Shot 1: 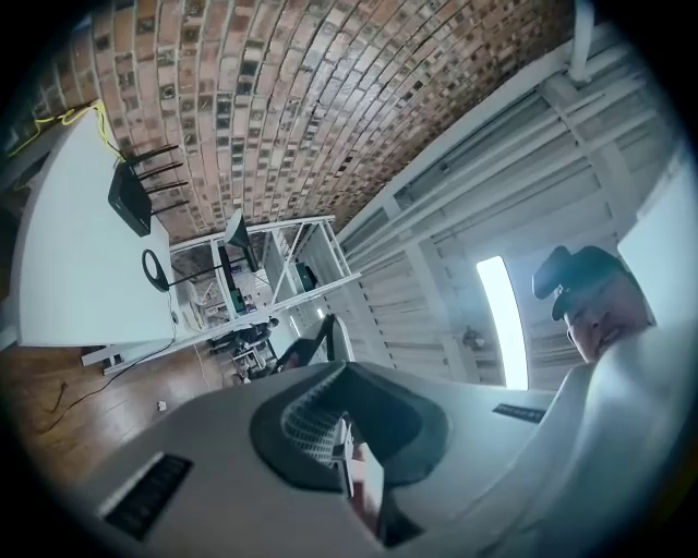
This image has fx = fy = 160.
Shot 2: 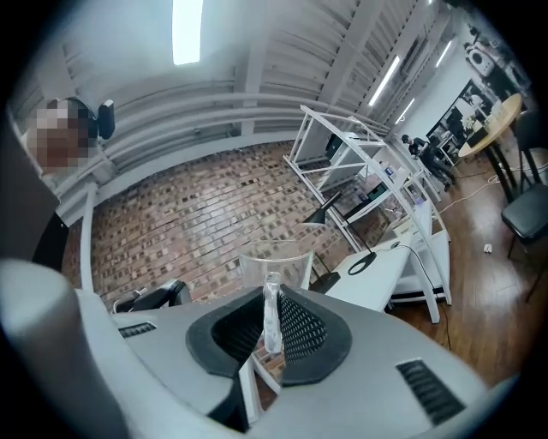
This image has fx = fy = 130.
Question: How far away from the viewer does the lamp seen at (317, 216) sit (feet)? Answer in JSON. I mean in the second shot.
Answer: {"answer_ft": 2.7}

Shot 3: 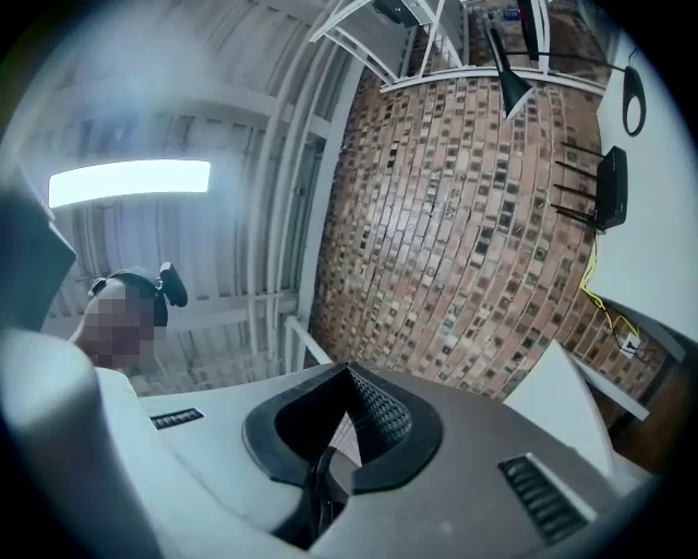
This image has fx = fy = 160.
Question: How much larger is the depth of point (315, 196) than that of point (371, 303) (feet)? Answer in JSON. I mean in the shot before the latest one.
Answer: {"answer_ft": 3.3}

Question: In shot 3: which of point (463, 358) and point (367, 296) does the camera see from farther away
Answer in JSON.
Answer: {"answer": "point (367, 296)"}

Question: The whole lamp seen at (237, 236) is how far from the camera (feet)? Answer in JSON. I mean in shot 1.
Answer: {"answer_ft": 2.0}

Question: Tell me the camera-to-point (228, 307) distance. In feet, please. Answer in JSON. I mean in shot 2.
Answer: {"answer_ft": 0.2}

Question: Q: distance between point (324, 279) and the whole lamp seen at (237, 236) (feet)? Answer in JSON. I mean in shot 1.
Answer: {"answer_ft": 3.8}

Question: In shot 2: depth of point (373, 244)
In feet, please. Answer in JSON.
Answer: {"answer_ft": 4.2}

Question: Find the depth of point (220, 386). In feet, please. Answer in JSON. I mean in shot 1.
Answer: {"answer_ft": 8.0}

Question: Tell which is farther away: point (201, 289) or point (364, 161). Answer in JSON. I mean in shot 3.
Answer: {"answer": "point (201, 289)"}

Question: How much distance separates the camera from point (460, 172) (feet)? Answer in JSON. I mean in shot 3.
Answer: {"answer_ft": 2.1}

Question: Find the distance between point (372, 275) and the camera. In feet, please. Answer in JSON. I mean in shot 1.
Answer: {"answer_ft": 9.7}

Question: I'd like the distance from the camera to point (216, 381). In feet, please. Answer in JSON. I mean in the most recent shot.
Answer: {"answer_ft": 6.3}

